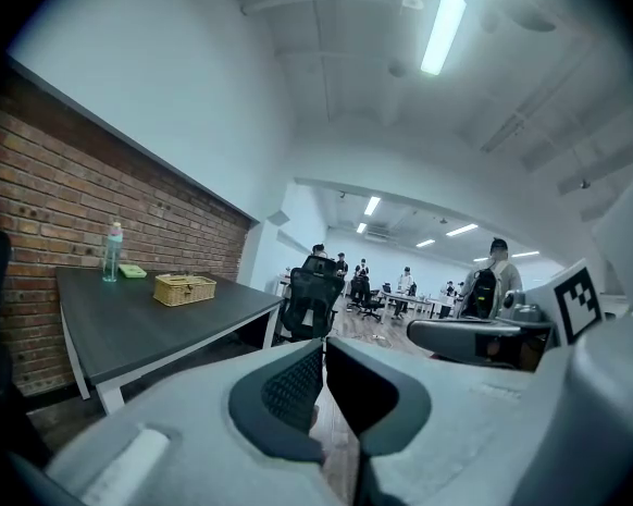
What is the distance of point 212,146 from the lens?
97.9 centimetres

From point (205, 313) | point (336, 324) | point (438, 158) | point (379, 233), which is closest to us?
point (205, 313)

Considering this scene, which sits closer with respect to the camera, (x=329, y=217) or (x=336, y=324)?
(x=336, y=324)

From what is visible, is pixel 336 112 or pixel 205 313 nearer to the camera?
pixel 205 313

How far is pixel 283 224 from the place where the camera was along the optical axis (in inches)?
100.85

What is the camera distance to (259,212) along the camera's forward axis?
6.186 feet

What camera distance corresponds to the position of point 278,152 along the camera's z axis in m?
1.918

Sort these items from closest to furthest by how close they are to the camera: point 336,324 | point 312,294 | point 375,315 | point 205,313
point 205,313 → point 312,294 → point 336,324 → point 375,315

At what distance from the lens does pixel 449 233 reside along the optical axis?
3924 millimetres

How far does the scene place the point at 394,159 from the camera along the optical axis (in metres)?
1.888

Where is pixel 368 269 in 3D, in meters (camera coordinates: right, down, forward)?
(1.522, 0.481, 4.671)

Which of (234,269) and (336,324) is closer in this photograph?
(234,269)

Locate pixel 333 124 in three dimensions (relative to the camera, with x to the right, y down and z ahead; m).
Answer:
(0.228, -1.917, 2.081)

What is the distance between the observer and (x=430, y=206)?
1.839 metres

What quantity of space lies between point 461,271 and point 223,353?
6375 mm

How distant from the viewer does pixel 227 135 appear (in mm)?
1071

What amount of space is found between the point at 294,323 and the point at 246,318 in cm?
87.8

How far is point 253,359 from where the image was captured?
0.074 metres

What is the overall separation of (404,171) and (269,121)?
1.736 metres

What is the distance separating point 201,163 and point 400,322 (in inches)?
204.38

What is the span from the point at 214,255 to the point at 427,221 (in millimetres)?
4731

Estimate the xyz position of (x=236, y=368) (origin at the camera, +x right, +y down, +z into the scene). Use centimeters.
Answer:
(-3.9, 5.4, 6.4)

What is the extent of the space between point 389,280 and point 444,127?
3.973 m
